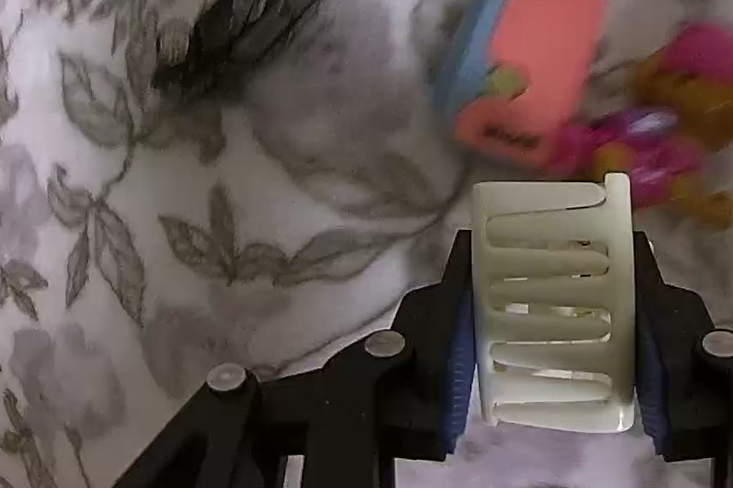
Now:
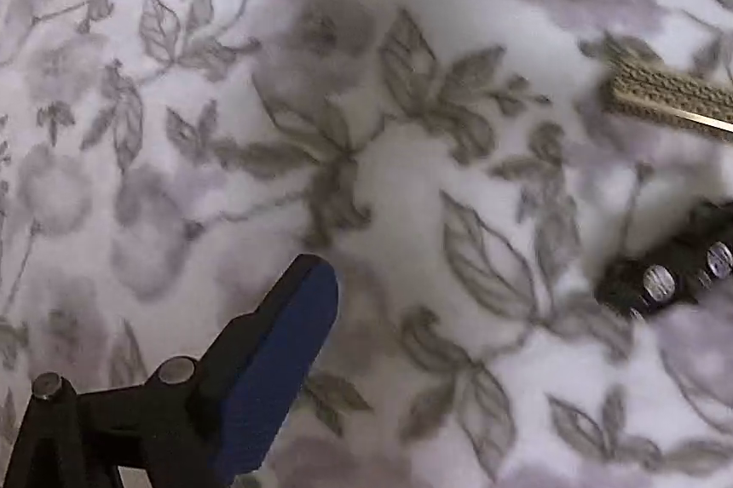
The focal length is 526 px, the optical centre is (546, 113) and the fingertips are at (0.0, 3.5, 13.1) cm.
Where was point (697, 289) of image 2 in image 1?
[234, 41]
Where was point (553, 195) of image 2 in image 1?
[139, 11]
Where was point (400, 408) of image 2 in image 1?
[62, 274]
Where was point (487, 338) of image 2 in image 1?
[102, 173]
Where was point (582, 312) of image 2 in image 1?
[170, 115]
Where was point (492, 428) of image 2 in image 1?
[123, 269]
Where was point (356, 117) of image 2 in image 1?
[6, 25]
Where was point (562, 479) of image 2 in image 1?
[199, 313]
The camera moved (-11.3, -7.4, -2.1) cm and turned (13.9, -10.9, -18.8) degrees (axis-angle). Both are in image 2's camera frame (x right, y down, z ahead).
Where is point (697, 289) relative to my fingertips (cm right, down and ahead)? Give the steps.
Match in image 1: (234, 41)
Lens distortion: too large to triangulate
Estimated depth ~ 17.3 cm
Right of the camera ~ 5.3 cm
Down from the camera ~ 6.2 cm
From the fingertips = (right, down, depth) - fingertips = (5.3, 6.2, 17.3) - (0.0, 3.5, 13.1) = (5.3, 2.7, 4.2) cm
Would the fingertips close on that exact spot? no
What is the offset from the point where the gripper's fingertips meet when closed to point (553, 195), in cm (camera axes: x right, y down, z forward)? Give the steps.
Match in image 1: (139, 11)
Lens distortion: too large to triangulate
Estimated depth ~ 21.2 cm
Right of the camera = (x - centre x) * depth / focal length = (553 - 546) * 21.2 / 526 = 0.3 cm
Down from the camera = (y - centre y) * depth / focal length = (195 - 113) * 21.2 / 526 = 3.3 cm
From the fingertips = (right, down, depth) - fingertips = (0.3, 3.3, 21.2) - (0.0, 3.5, 13.1) = (0.3, -0.2, 8.1) cm
Would the fingertips close on that exact spot? no
